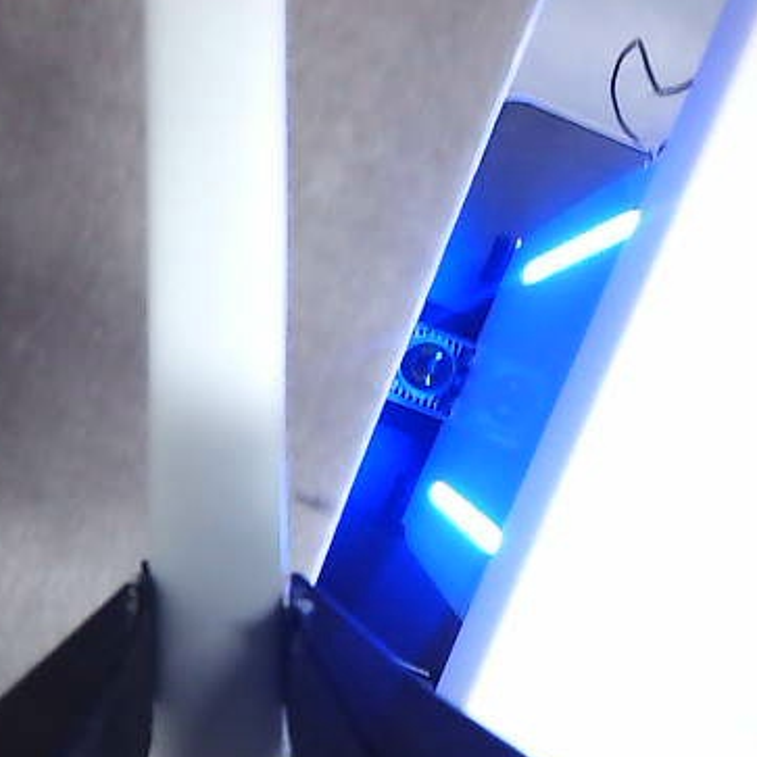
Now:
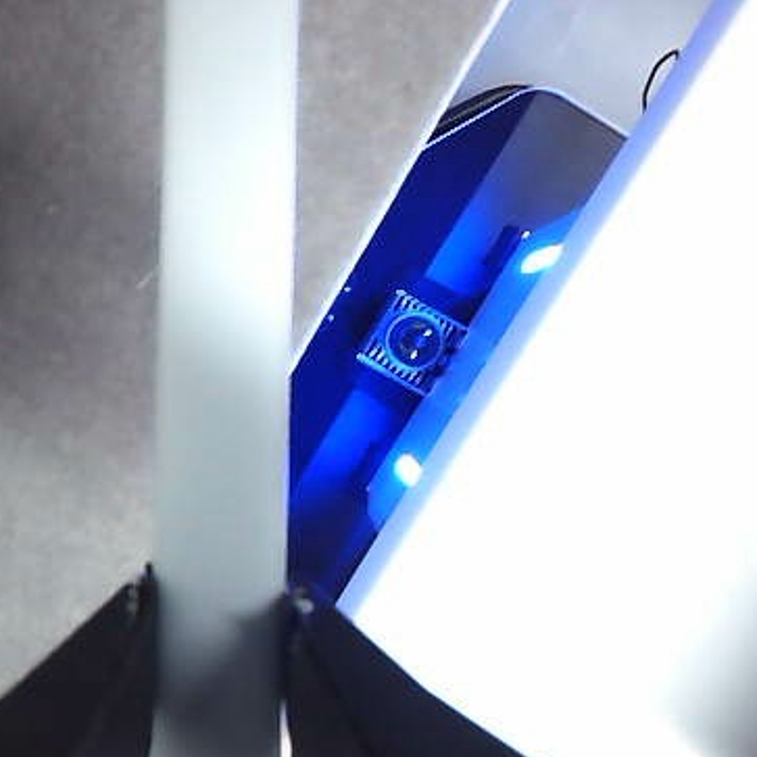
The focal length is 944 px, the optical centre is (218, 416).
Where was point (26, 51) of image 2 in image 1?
[50, 178]
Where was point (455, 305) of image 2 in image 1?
[459, 324]
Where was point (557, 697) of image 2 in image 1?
[691, 748]
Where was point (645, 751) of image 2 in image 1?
out of view
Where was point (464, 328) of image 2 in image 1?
[472, 346]
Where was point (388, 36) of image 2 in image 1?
[411, 106]
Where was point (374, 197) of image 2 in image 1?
[423, 268]
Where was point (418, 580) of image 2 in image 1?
[529, 650]
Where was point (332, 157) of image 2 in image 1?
[373, 234]
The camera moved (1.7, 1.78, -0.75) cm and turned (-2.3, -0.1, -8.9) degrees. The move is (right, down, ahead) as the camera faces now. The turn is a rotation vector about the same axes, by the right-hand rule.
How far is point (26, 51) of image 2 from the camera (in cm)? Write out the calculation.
In image 1: (50, 178)
Lens distortion: small
Corrected for the turn = (50, 178) rotated by (2.3, 0.1, 8.9) degrees = (92, 114)
Disparity in x = 92 − 26 = 66 px
Pixels from centre = 92 − 218 = -126 px
Depth = (focal length × move right − pixels from centre × move ahead) / disparity = (944 × 1.7 − (-126) × (-0.75)) / 66 = (1604.8 − 94.5) / 66 = 1510.3 / 66 = 22.9 cm
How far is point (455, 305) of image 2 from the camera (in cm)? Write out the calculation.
In image 1: (459, 324)
Lens distortion: small
Corrected for the turn = (459, 324) rotated by (2.3, 0.1, 8.9) degrees = (476, 324)
Disparity in x = 476 − 455 = 21 px
Pixels from centre = 476 − 218 = 258 px
Depth = (focal length × move right − pixels from centre × move ahead) / disparity = (944 × 1.7 − 258 × (-0.75)) / 21 = (1604.8 − (-193.5)) / 21 = 1798.3 / 21 = 85.6 cm
